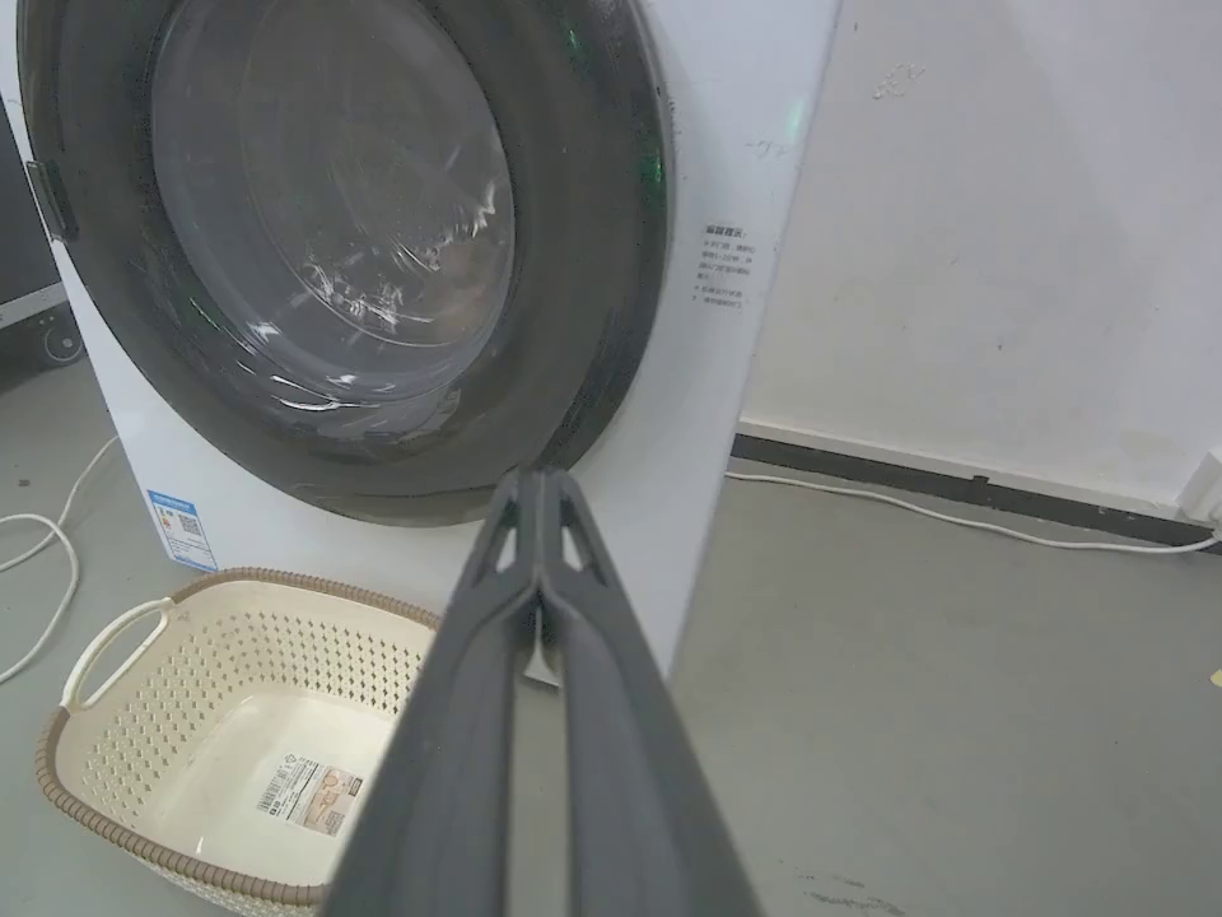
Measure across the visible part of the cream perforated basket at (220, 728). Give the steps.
True span ≈ 25.2 cm
Endpoints: (158, 872), (289, 573)
Span in pixels = √((289 - 158)² + (872 - 573)²) = 326 px
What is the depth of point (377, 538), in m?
0.600
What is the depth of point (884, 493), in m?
0.944
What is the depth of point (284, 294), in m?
0.530
